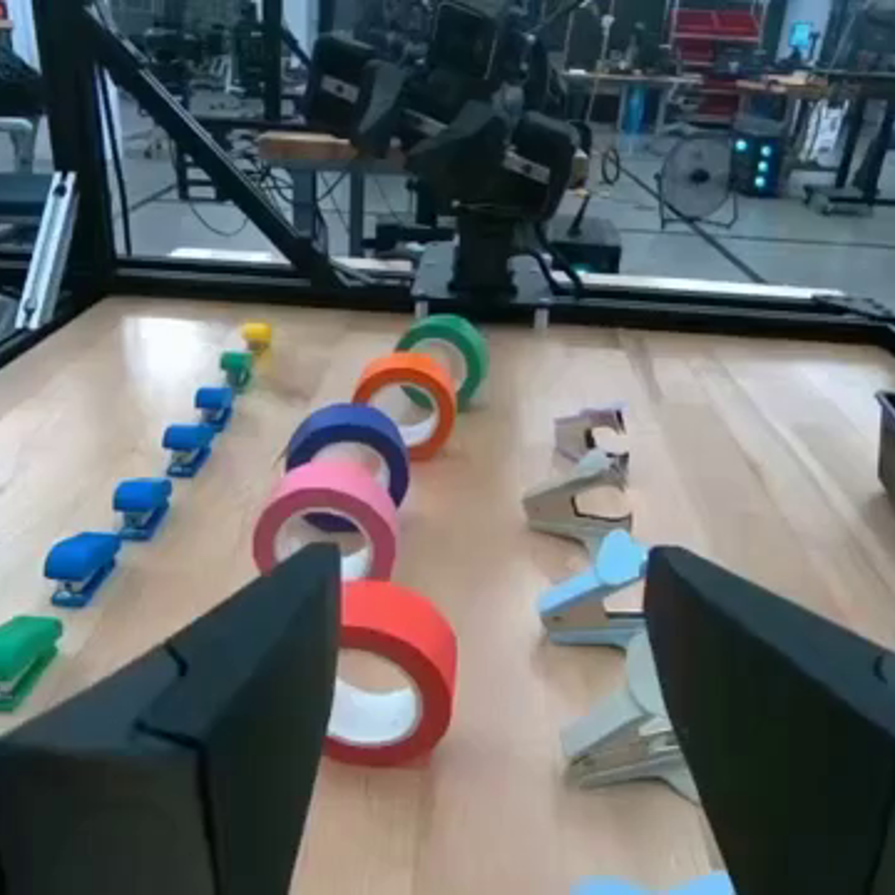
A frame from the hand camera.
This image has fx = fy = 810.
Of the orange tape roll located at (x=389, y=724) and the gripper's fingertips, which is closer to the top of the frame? The gripper's fingertips.
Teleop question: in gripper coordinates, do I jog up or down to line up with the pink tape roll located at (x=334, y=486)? Down.
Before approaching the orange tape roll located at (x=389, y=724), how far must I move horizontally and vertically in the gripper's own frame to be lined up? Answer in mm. 24 mm to the left, 133 mm down.
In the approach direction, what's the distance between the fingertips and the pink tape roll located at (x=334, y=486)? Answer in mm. Approximately 205 mm.
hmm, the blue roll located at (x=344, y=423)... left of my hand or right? Left.
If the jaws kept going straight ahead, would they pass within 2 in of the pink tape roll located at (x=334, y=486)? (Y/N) N.
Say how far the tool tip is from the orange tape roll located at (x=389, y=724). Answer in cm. Approximately 19.0 cm.
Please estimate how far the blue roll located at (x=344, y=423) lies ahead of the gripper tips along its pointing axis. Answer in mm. Approximately 268 mm.
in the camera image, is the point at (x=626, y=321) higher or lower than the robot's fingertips Higher.
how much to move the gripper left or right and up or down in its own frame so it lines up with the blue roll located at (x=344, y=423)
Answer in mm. 50 mm to the left, 69 mm down.
